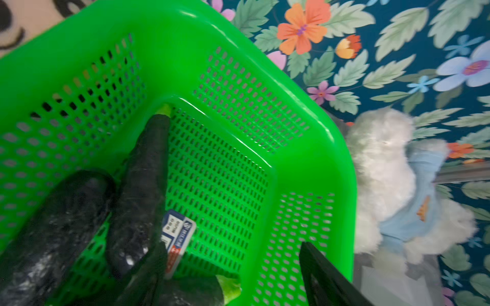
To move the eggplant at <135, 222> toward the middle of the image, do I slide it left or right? right
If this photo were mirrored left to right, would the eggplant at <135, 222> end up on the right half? yes
